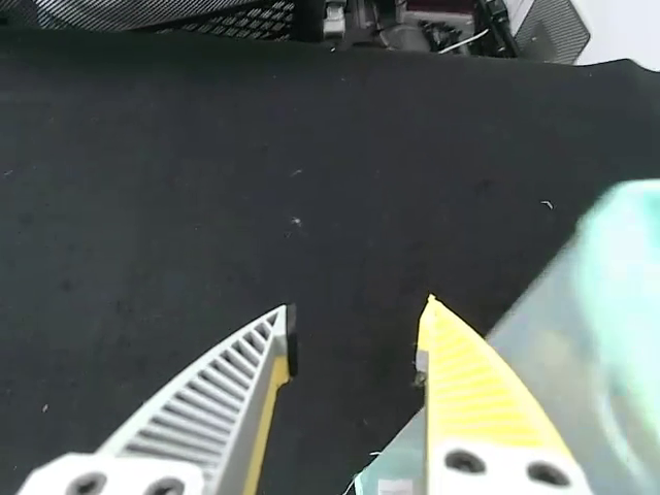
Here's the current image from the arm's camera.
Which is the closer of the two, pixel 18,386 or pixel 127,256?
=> Pixel 18,386
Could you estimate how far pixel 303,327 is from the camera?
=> About 30.4 cm
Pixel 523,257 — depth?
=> About 34.5 cm
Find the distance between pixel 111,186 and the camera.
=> About 36.9 cm
